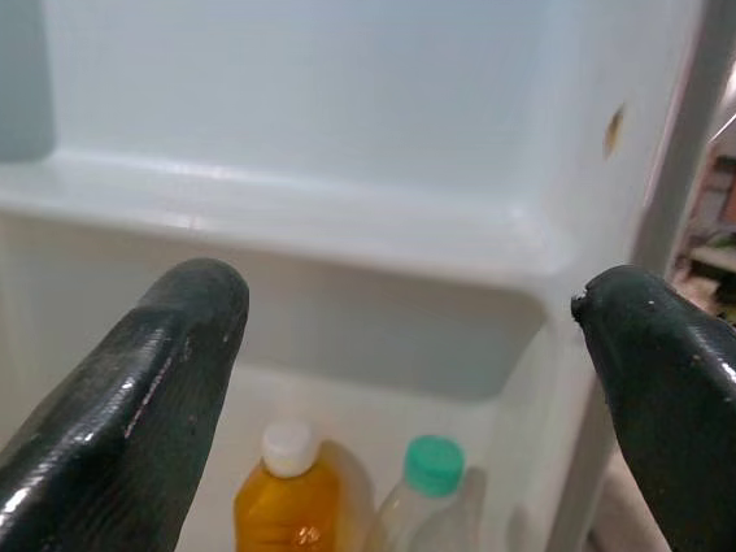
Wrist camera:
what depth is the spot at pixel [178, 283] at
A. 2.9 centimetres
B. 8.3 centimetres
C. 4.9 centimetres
B
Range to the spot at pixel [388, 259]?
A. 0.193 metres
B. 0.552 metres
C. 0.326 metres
A
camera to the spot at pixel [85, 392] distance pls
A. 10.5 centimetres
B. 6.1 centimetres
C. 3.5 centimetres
B
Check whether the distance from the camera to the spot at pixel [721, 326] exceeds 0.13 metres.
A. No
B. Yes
A
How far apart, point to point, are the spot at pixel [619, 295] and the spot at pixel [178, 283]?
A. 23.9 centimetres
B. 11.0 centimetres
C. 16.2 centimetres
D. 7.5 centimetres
D
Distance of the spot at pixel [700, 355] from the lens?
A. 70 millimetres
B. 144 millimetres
A
